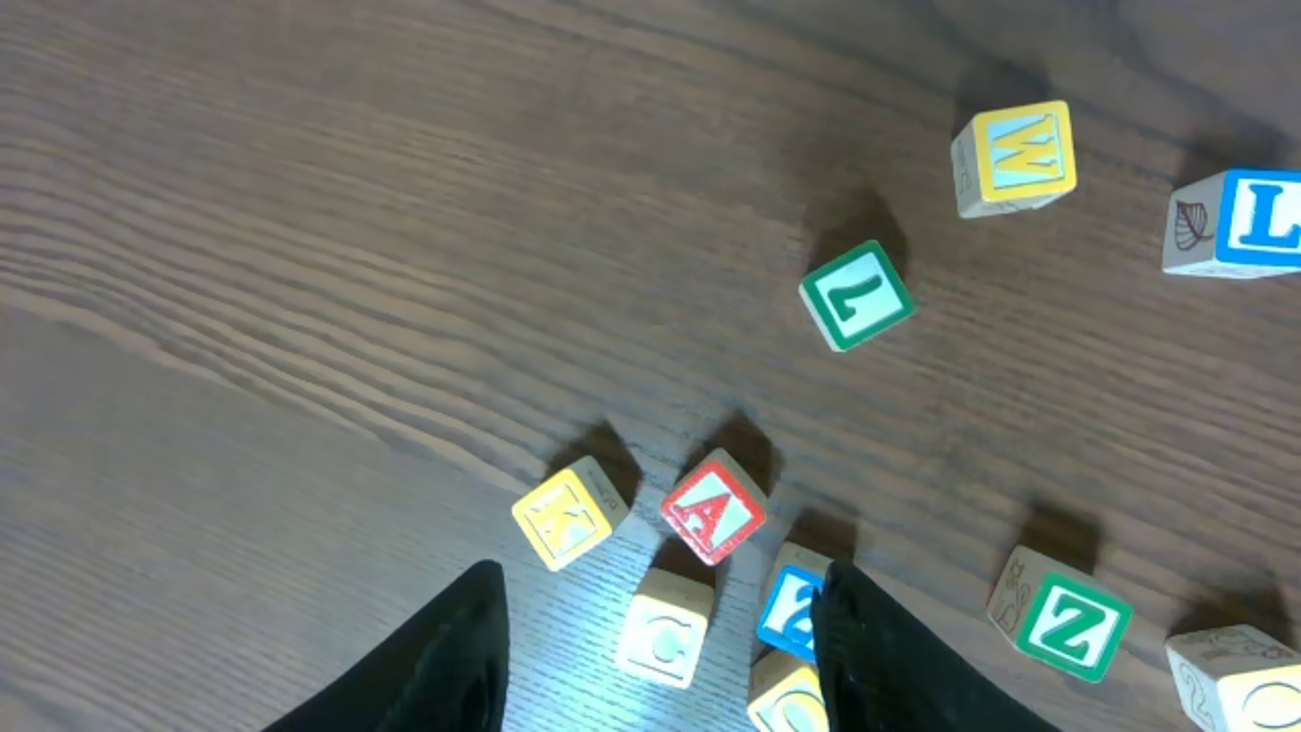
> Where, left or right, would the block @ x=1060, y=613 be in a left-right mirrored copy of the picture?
Left.
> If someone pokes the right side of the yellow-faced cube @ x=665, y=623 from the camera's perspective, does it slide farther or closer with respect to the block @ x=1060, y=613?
Farther.
